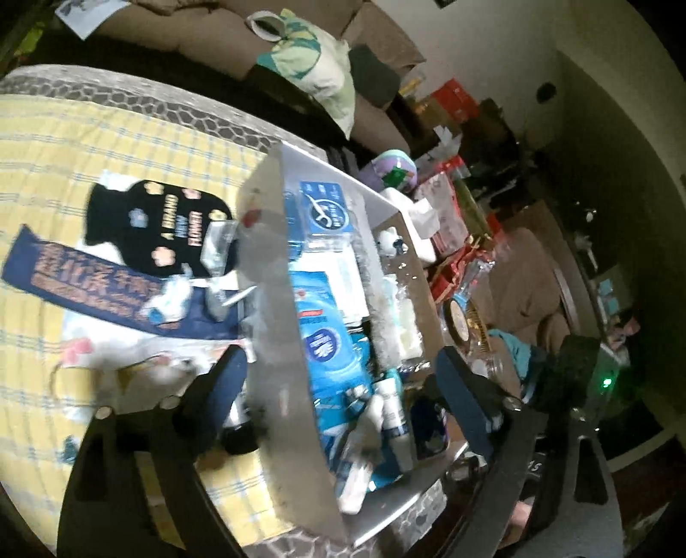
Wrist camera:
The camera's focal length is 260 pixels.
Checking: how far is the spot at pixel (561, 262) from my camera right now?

142 cm

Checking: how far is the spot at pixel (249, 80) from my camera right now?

68 cm

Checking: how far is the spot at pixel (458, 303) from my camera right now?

49 cm

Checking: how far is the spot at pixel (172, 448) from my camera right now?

5 cm

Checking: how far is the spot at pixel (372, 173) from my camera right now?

62 cm

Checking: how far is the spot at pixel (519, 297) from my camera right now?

139 cm

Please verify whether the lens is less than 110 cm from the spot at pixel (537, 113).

Nope

